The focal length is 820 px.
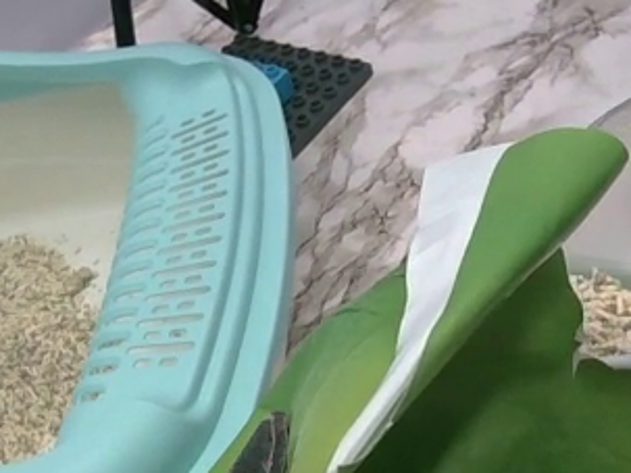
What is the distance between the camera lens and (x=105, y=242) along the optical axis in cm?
54.3

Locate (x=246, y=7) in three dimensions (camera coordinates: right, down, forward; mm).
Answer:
(-52, -173, 651)

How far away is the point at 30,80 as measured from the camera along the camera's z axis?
1.591ft

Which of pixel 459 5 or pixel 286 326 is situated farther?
pixel 459 5

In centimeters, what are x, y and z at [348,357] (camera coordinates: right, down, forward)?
(0.5, 1.9, 12.9)

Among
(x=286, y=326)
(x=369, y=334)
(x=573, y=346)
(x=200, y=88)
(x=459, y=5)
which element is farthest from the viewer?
(x=459, y=5)

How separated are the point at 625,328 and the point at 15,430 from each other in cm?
36.5

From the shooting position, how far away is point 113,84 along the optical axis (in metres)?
0.474

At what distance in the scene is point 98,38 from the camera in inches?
29.72

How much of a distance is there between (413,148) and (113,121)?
0.187 m

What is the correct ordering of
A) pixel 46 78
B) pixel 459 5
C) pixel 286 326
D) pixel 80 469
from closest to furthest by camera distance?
pixel 80 469
pixel 286 326
pixel 46 78
pixel 459 5

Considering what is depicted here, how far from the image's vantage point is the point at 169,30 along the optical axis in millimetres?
726

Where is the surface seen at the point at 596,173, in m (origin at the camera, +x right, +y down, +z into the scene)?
(0.042, -0.009, 0.122)

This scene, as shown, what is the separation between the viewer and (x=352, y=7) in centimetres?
67.5

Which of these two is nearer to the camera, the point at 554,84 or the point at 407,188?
the point at 407,188

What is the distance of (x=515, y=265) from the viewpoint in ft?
0.371

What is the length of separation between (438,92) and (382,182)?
90 mm

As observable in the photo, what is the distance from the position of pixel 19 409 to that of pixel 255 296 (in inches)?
7.42

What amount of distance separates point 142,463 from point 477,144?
0.320 m

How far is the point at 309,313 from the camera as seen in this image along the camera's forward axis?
18.23 inches

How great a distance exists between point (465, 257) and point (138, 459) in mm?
203

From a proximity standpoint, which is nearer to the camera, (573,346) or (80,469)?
(573,346)

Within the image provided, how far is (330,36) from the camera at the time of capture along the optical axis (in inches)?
25.71
